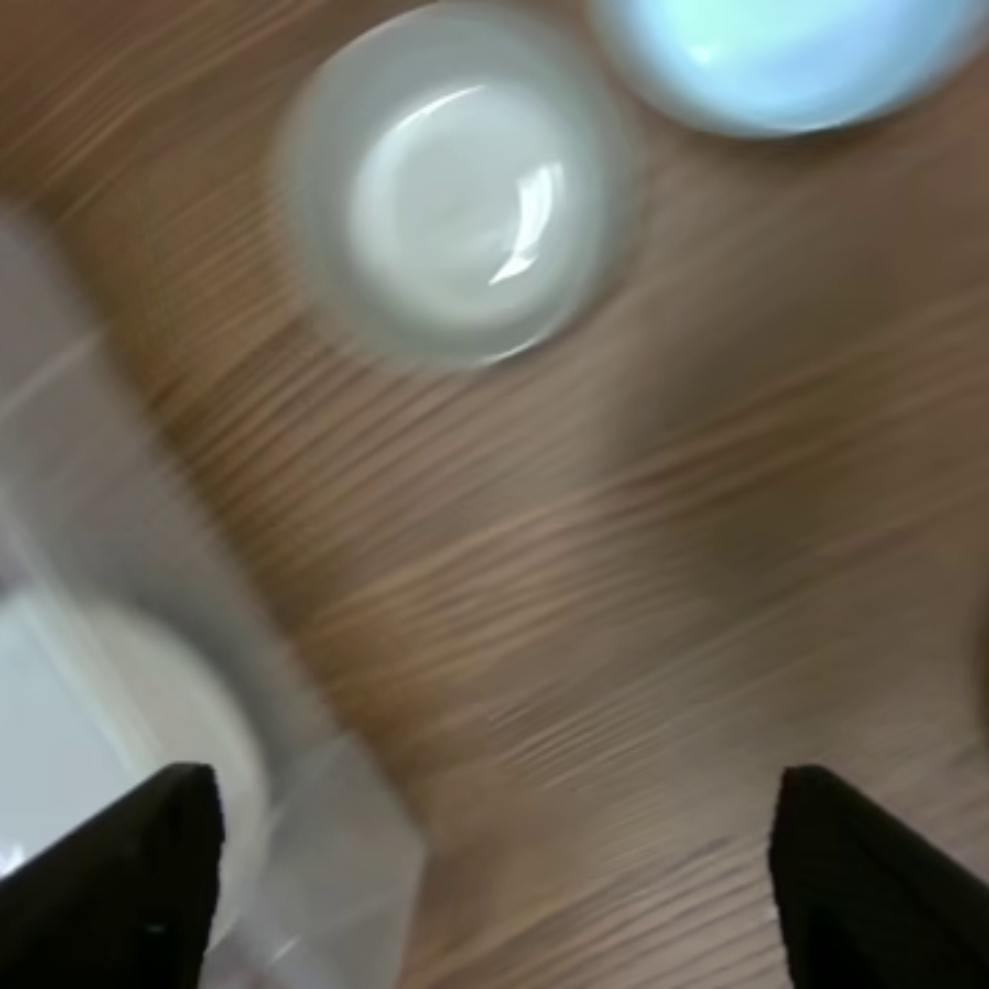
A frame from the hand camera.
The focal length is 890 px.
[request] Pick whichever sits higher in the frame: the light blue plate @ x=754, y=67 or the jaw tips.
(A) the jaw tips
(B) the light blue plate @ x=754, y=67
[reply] B
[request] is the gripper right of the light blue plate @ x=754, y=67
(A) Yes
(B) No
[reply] B
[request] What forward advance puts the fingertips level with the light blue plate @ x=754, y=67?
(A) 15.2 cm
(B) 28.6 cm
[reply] B
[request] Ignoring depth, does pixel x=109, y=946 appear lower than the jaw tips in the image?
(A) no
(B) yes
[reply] B
